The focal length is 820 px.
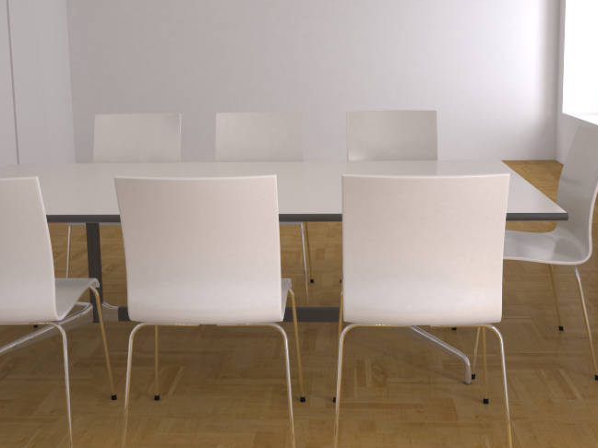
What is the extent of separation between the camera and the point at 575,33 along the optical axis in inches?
320

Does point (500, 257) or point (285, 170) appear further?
point (285, 170)

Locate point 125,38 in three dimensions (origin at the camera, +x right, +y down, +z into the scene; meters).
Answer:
(-1.86, -1.99, 8.62)

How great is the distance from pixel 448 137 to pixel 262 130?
15.4 feet

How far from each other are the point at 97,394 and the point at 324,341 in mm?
1011

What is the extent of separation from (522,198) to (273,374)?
1.18m

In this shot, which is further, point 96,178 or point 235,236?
point 96,178

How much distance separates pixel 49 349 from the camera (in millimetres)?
3587

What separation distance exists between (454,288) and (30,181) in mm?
1283

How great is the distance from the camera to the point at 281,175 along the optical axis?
3571mm

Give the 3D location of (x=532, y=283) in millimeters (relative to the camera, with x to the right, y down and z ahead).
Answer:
(1242, 315, 4408)

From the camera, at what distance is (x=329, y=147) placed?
8761 millimetres

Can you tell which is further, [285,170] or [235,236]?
[285,170]

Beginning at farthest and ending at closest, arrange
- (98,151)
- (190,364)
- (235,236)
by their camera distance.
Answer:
(98,151) > (190,364) > (235,236)

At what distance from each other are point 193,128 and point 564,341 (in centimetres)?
590

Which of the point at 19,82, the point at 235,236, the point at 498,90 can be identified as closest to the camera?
the point at 235,236

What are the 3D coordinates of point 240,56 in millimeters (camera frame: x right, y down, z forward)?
(-624, -1782, 8600)

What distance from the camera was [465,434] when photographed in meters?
2.78

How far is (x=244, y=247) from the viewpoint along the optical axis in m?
2.44

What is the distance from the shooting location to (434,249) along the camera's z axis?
2405mm

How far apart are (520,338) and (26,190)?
2.23 meters

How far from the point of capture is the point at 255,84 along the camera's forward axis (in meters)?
8.66

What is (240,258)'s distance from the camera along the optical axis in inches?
96.7
